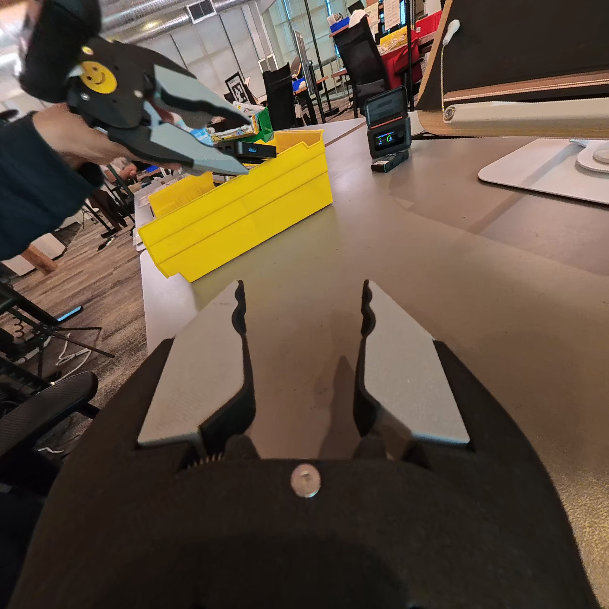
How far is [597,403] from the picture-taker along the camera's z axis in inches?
5.22

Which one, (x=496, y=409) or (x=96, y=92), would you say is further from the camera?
(x=96, y=92)

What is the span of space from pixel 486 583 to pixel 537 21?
34.2 centimetres

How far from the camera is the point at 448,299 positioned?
0.690ft

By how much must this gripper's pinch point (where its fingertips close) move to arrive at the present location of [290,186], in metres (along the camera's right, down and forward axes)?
(-0.021, -0.157, 0.218)

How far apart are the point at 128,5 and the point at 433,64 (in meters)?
7.547

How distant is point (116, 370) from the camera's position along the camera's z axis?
5.292 ft

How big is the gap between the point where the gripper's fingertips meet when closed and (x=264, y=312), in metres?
0.138

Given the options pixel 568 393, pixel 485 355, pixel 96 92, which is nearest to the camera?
pixel 568 393

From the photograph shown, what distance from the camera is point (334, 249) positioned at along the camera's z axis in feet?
1.062

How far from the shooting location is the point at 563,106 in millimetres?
176

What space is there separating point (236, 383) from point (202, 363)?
0.048 feet

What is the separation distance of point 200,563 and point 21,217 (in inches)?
16.28

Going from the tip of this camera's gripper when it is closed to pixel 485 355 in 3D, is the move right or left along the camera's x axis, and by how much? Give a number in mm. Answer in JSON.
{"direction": "right", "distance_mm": 120}

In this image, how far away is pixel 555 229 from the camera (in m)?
0.224

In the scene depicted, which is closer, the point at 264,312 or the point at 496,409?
the point at 496,409

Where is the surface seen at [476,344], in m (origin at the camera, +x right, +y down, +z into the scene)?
(0.119, 0.027, 0.176)

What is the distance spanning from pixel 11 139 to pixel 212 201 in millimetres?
189

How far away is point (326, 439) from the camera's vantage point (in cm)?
16.5

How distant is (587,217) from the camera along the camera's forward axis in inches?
8.69

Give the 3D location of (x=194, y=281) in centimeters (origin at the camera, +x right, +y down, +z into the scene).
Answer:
(-17.1, -3.6, 39.6)

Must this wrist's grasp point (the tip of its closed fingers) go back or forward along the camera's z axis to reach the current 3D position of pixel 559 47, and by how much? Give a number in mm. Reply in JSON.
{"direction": "forward", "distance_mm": 34}

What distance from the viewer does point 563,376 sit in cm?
14.6

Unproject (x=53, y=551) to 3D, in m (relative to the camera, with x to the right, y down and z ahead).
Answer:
(-0.043, 0.042, 0.044)

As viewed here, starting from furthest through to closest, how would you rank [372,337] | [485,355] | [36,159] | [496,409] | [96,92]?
[36,159]
[96,92]
[485,355]
[372,337]
[496,409]

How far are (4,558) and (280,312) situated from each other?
1.126ft

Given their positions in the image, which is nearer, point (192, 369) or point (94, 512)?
point (94, 512)
